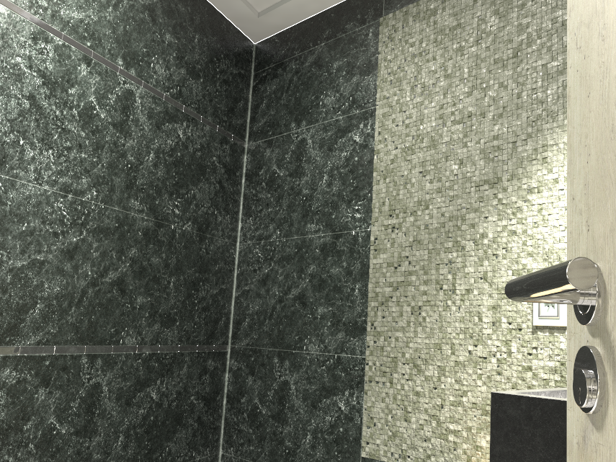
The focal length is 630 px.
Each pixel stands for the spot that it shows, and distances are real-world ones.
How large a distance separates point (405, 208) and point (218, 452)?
1.69 metres

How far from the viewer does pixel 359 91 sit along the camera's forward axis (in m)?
2.94

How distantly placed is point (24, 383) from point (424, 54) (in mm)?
1962

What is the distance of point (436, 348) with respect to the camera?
2362mm

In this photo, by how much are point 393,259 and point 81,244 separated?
47.5 inches

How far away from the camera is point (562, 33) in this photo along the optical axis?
2.13 m

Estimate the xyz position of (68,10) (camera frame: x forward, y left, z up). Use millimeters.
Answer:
(2451, 871, 812)

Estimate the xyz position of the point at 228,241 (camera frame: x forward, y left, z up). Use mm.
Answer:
(3453, 418, -54)

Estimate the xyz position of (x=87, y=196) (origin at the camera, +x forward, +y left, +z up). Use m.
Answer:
(2.53, 0.83, 0.13)

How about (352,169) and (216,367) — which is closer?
(352,169)

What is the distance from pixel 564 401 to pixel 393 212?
1431 mm

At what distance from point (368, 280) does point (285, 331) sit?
1.98ft

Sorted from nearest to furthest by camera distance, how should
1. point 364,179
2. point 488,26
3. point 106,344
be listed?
point 488,26 < point 106,344 < point 364,179

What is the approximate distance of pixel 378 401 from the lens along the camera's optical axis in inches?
100

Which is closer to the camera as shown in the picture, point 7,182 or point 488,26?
point 7,182

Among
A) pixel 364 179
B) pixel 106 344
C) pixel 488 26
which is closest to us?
pixel 488 26

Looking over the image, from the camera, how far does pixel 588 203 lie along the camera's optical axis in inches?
23.8

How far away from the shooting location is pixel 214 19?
10.9 ft

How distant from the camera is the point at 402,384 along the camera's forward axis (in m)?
2.47

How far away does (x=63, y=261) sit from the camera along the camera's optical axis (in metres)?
2.42

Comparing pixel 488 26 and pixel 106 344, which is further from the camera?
pixel 106 344

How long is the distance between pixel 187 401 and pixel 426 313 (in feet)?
4.37

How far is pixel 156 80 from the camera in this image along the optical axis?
2910mm
